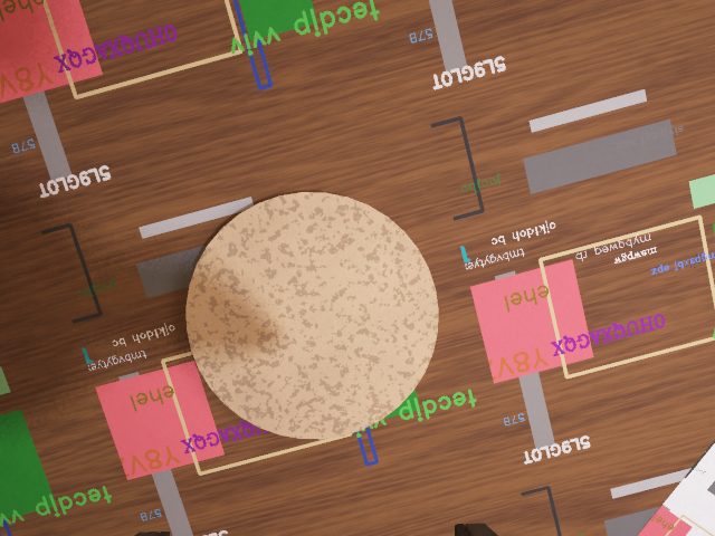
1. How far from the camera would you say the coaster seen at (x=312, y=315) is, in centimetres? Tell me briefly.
The z-distance from the camera to the coaster seen at (x=312, y=315) is 20.9 cm.
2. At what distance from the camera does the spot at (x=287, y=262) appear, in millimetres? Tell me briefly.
From the viewpoint of this photo, the spot at (x=287, y=262) is 206 mm away.
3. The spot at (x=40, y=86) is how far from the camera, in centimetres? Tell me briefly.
The z-distance from the camera to the spot at (x=40, y=86) is 20.0 cm.
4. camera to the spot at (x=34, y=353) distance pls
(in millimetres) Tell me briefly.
The distance from the camera to the spot at (x=34, y=353) is 213 mm.
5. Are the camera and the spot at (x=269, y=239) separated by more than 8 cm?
Yes.
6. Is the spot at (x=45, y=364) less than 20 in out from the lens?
Yes.
